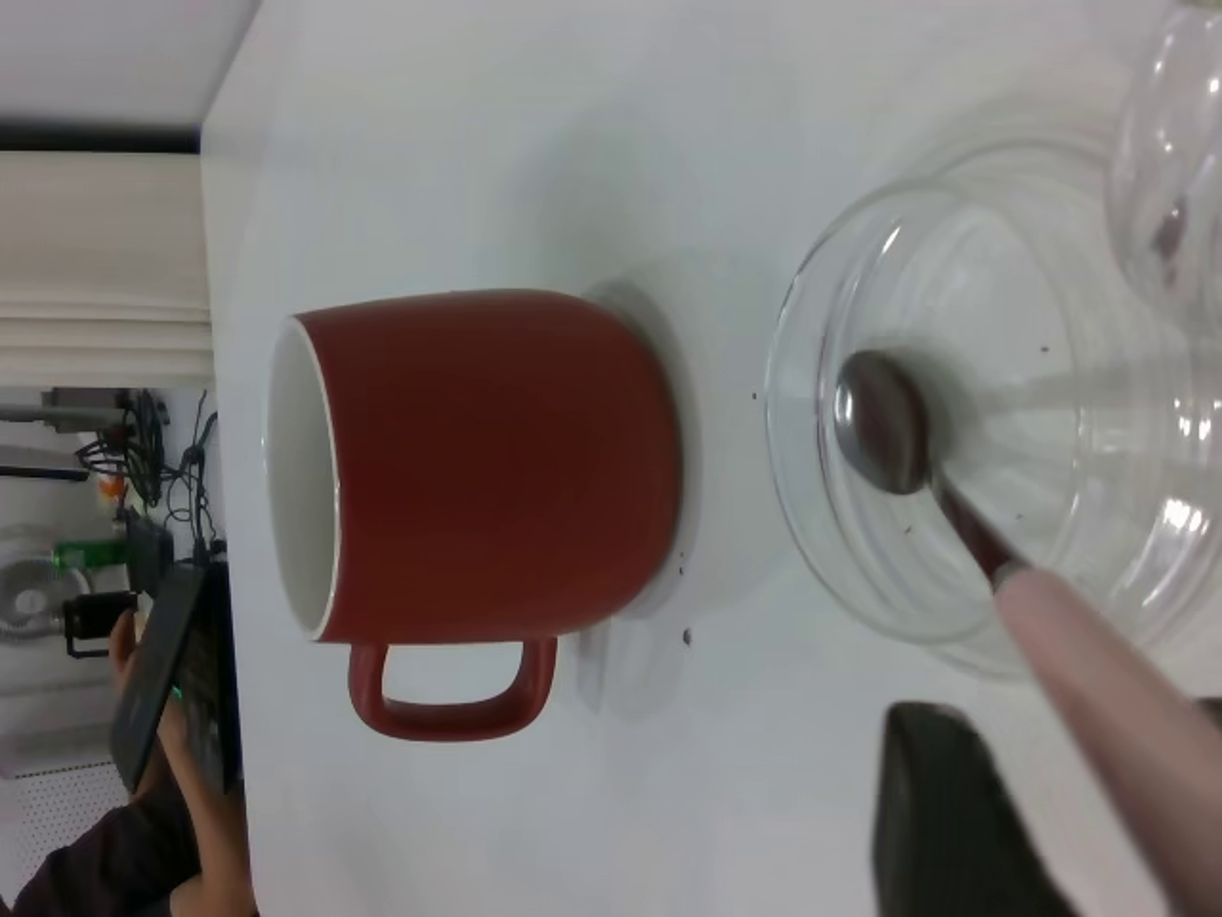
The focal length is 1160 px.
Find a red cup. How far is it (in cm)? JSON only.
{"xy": [472, 447], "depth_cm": 26.3}
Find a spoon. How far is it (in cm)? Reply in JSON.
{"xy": [1152, 746], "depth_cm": 11.4}
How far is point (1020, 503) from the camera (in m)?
0.199
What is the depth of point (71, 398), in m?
2.032
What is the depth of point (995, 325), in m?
0.202
